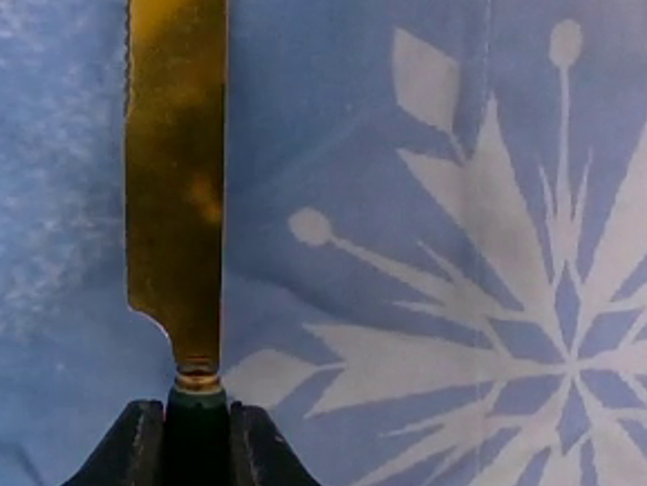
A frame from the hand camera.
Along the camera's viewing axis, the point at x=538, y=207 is 16.2cm out.
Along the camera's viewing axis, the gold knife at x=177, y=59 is 13.4cm out.
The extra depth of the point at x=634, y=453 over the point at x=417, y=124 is 2.8cm.
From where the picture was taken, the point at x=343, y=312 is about 16.0cm away.
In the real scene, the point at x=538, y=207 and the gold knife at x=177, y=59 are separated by 6.9cm, point to point.
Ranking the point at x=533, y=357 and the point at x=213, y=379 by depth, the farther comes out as the point at x=533, y=357.
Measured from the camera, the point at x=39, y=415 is 15.3cm away.
